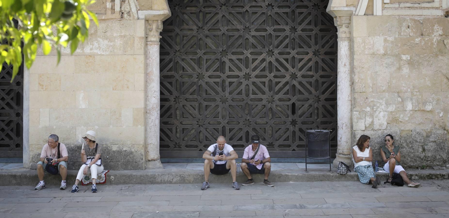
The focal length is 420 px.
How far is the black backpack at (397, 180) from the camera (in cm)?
691.0
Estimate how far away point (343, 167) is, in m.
7.266
